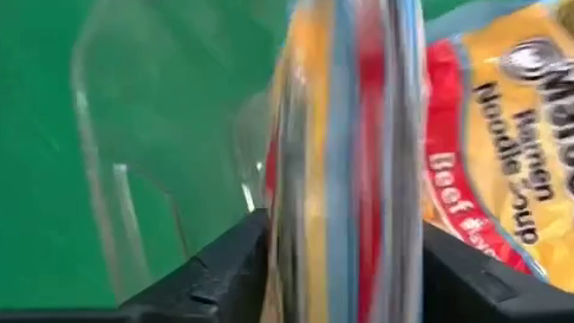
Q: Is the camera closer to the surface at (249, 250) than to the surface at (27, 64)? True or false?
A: True.
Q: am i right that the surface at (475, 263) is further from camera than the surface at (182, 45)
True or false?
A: False.
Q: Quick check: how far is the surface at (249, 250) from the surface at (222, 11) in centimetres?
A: 17.7 centimetres.
